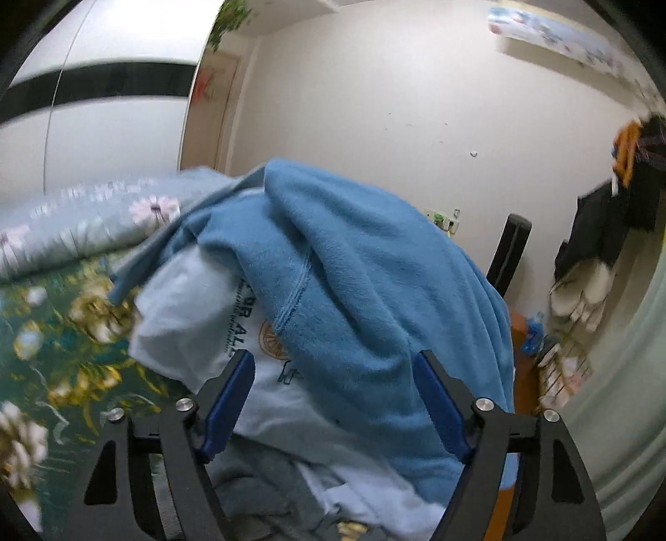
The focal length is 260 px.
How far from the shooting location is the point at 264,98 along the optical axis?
7.080 ft

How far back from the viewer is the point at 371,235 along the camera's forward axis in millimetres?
168

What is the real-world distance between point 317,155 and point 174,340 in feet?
6.985

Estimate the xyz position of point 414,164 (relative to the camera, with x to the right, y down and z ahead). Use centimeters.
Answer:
(53.2, -77.6, 145.6)

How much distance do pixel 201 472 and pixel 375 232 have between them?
0.530ft

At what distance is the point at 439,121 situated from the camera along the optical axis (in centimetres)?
124.3

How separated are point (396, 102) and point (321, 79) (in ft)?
2.576

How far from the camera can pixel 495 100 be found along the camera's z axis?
96.4 cm

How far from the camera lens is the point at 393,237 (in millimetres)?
173

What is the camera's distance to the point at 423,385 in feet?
0.315

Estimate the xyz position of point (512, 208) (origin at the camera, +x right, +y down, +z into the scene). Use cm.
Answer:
(103.0, -43.8, 114.3)

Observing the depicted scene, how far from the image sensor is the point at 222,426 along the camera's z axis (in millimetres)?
65

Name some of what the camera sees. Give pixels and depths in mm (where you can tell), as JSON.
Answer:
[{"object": "grey garment", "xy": [267, 478], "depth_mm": 131}, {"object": "black speaker", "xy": [510, 253], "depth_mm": 897}, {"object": "pale blue printed shirt", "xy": [195, 328], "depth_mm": 142}, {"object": "blue fleece garment", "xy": [366, 271]}]

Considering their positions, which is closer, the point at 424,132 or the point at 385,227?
the point at 385,227

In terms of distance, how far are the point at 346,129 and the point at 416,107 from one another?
0.588 meters

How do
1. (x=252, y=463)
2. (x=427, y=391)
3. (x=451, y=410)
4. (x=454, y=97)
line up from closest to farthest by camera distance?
(x=451, y=410) → (x=427, y=391) → (x=252, y=463) → (x=454, y=97)

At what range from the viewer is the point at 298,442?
146 millimetres
